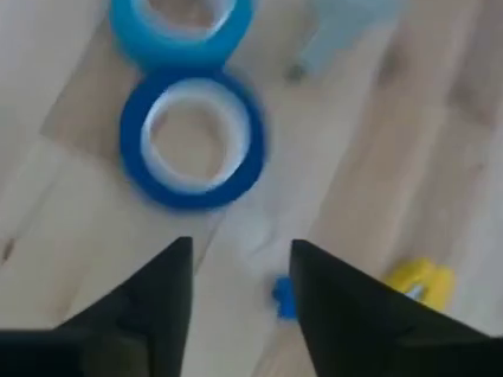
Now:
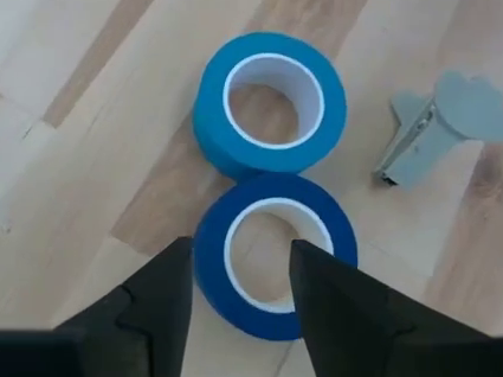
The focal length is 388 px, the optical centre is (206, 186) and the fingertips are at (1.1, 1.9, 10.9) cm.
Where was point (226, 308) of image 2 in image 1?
[146, 187]
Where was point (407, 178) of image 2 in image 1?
[317, 66]
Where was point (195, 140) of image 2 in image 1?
[115, 37]
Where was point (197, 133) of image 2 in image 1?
[115, 30]
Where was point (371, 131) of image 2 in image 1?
[288, 26]
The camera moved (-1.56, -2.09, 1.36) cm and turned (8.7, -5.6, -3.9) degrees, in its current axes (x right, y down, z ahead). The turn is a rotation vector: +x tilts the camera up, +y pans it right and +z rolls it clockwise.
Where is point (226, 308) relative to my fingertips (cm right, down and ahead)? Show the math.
In image 1: (146, 187)
Lens distortion: small
With the camera's turn undone = (146, 187) rotated by (-8.7, 5.6, 3.9) degrees = (182, 243)
Parallax in y = 243 − 308 = -65 px
Pixels from centre = 243 − 186 = 57 px
Depth = (focal length × move down − pixels from centre × move ahead) / parallax = (388 × (-2.09) − 57 × 1.36) / (-65) = (-810.92 − 77.52) / (-65) = -888.44 / (-65) = 13.7 cm
Right of the camera = (x − centre x) × depth / focal length = (226 − 206) × 13.7 / 388 = 0.7 cm
Down from the camera = (y − centre y) × depth / focal length = (308 − 186) × 13.7 / 388 = 4.3 cm
Offset = (right, down, depth) − fingertips = (0.7, 4.3, 13.7) − (1.1, 1.9, 10.9) = (-0.4, 2.4, 2.8) cm
Between the fingers? no
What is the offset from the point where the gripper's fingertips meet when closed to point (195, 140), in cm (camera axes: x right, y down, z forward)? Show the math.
In image 1: (115, 37)
Lens distortion: small
With the camera's turn undone = (115, 37) rotated by (-8.7, 5.6, 3.9) degrees = (165, 99)
Parallax in y = 99 − 140 = -41 px
Pixels from centre = 99 − 186 = -87 px
Depth = (focal length × move down − pixels from centre × move ahead) / parallax = (388 × (-2.09) − (-87) × 1.36) / (-41) = (-810.92 − (-118.32)) / (-41) = -692.6 / (-41) = 16.9 cm
Right of the camera = (x − centre x) × depth / focal length = (195 − 206) × 16.9 / 388 = -0.5 cm
Down from the camera = (y − centre y) × depth / focal length = (140 − 186) × 16.9 / 388 = -2.0 cm
Offset = (right, down, depth) − fingertips = (-0.5, -2.0, 16.9) − (1.1, 1.9, 10.9) = (-1.6, -3.9, 6.0) cm
Between the fingers? no
